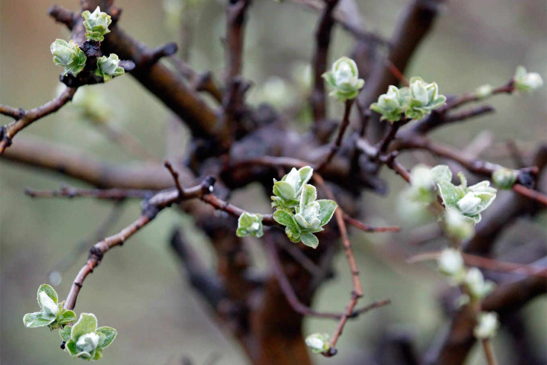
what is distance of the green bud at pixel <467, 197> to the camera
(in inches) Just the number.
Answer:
10.1
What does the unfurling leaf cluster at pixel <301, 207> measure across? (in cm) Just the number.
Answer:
2.9
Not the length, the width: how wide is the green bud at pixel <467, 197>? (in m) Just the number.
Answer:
0.020
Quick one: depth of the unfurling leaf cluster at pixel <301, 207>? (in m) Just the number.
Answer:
0.247
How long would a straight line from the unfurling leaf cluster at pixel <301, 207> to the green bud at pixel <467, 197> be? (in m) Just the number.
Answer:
0.063
